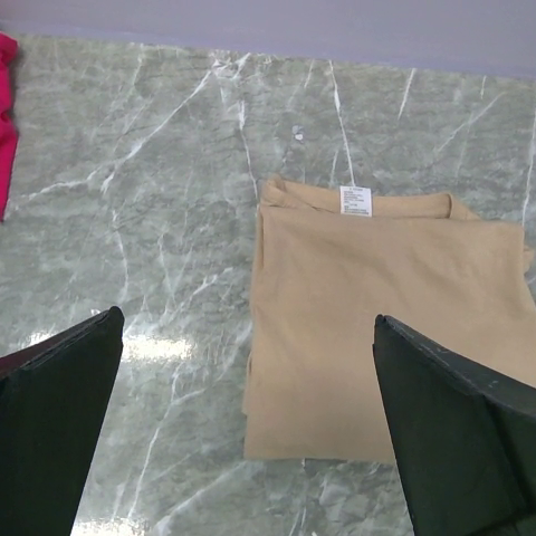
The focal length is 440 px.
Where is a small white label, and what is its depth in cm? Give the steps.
Pixel: (356, 200)
Endpoints: (341, 201), (371, 201)
Size in the image = 371 - 341 = 30 px
Actual size: about 2.9 cm
Depth = focal length * actual size / size in the image = 440 * 2.9 / 30 = 42.5 cm
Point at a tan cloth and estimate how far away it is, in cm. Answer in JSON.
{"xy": [423, 262], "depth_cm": 38.4}
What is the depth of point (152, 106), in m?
0.421
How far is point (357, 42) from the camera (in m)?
0.434
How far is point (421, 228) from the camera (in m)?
0.389
